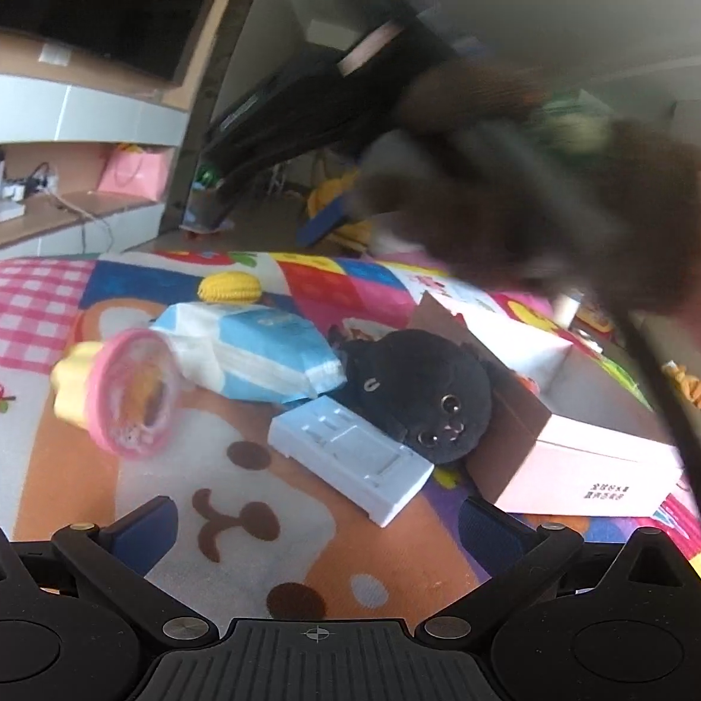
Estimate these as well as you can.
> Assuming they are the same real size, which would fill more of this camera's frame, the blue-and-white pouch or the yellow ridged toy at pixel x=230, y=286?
the blue-and-white pouch
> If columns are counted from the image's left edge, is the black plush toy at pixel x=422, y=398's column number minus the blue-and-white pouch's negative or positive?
positive
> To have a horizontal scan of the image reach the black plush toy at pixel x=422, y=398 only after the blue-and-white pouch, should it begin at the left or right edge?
left
